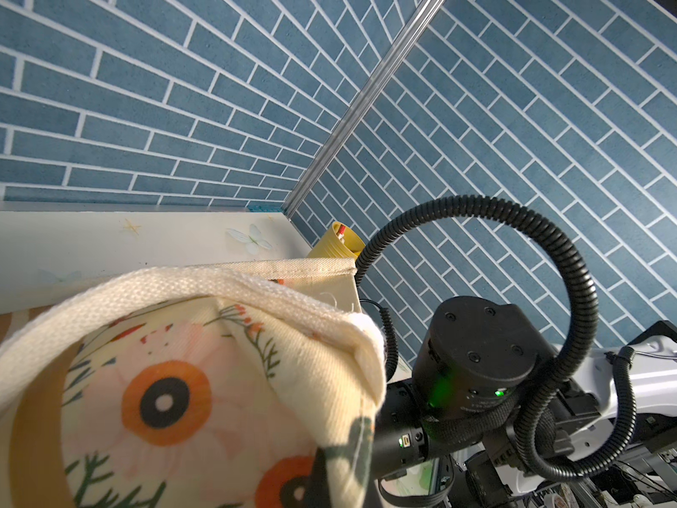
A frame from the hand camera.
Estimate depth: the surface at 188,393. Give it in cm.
About 9.0 centimetres

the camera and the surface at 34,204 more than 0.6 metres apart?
No

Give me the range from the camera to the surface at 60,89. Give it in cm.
About 34.5 centimetres

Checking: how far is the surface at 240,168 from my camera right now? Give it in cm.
About 66.0 centimetres

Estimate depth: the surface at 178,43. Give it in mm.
About 400 millimetres

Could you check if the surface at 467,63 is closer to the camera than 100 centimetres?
Yes

